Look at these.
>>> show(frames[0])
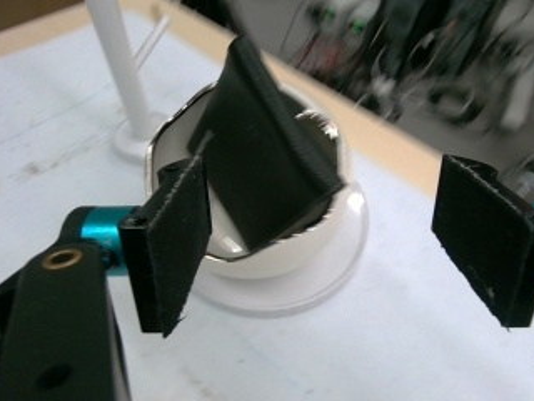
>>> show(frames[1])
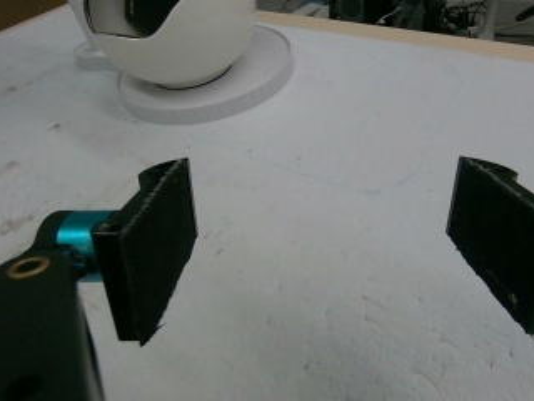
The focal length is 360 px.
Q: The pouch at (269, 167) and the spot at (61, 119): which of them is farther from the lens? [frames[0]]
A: the spot at (61, 119)
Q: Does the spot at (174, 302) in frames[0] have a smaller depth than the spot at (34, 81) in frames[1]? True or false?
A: true
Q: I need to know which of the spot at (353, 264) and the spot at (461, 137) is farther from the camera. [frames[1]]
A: the spot at (461, 137)
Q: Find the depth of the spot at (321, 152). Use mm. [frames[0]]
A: about 185 millimeters
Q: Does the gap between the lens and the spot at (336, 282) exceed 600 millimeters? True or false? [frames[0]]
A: false
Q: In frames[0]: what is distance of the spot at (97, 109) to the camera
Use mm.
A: about 388 millimeters
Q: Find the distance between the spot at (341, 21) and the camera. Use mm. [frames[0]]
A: about 1594 millimeters
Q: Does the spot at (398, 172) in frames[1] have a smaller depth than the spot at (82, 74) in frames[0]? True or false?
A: true
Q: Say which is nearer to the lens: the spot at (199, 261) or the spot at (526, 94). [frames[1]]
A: the spot at (199, 261)
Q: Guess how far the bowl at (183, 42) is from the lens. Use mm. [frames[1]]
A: about 261 millimeters
